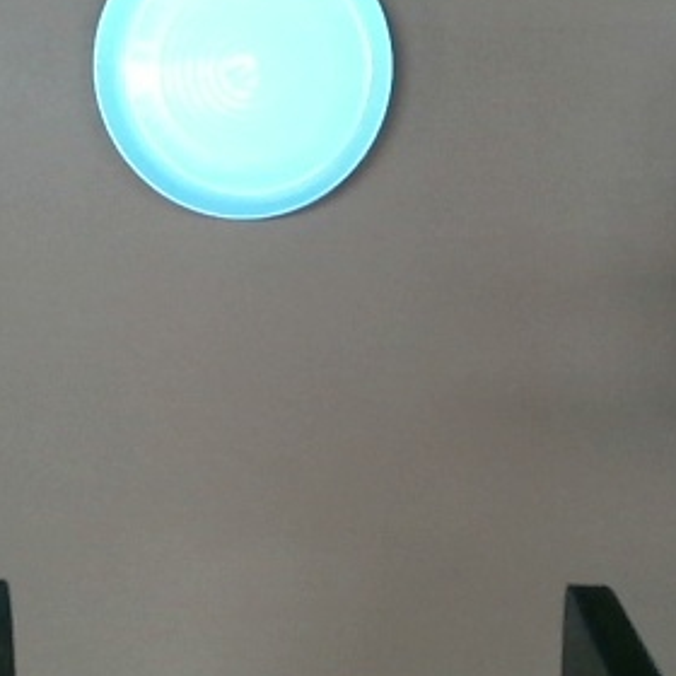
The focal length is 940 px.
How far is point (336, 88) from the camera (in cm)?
58.8
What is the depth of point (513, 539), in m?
0.631
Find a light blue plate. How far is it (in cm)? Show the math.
Location: (245, 44)
Edges: (95, 66), (392, 66)
Span in pixels = 392 − 95 = 297 px
True span ≈ 18.7 cm
Distance = focal length × true span / span in pixels = 940 × 18.7 / 297 = 59.2 cm
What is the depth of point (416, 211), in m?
0.604
